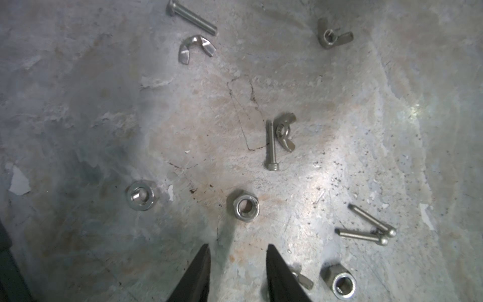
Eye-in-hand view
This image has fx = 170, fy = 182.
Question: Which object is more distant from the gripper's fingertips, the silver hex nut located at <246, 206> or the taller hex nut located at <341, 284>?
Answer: The taller hex nut.

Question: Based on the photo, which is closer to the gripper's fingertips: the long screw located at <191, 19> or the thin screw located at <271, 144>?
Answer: The thin screw.

